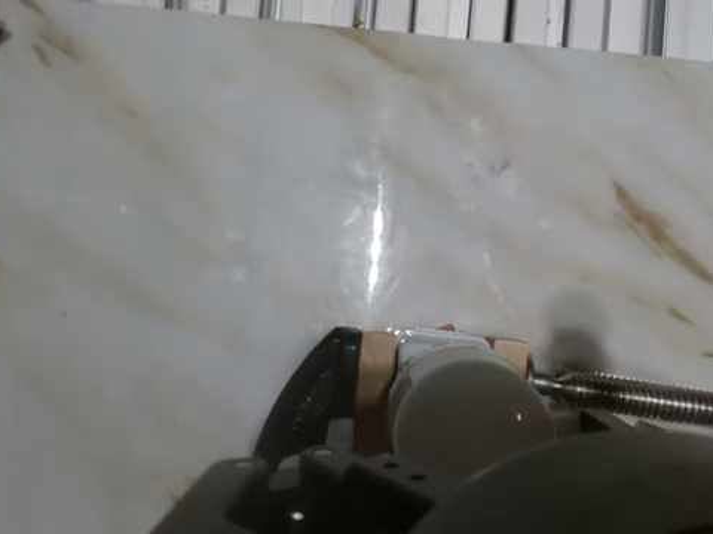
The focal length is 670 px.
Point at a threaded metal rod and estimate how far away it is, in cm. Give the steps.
Position in the image: (632, 398)
Opposite edges: (671, 422), (676, 385)
Apparent span = √((676 - 671)² + (422 - 385)²) = 37 px
True span ≈ 1.6 cm
Distance from the camera = focal length × true span / apparent span = 670 × 1.6 / 37 = 29.0 cm
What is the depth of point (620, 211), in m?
0.314
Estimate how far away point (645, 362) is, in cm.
30.9
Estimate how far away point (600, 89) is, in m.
0.318
